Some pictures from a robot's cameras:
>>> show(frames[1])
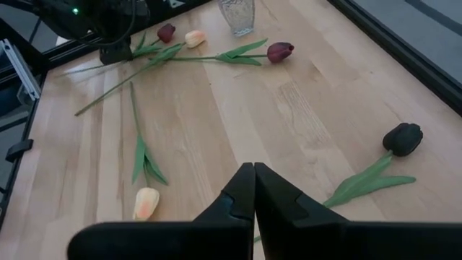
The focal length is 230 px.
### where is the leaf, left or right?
left

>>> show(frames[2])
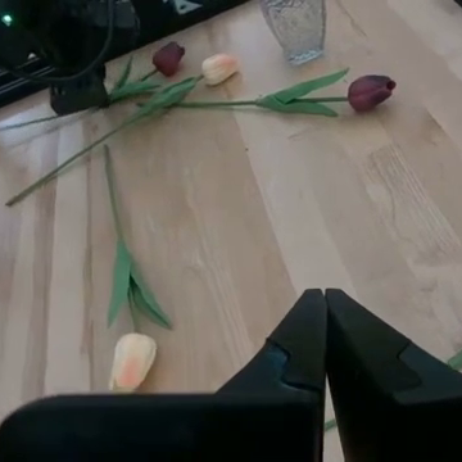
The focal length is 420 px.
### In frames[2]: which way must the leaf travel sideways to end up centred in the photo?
right

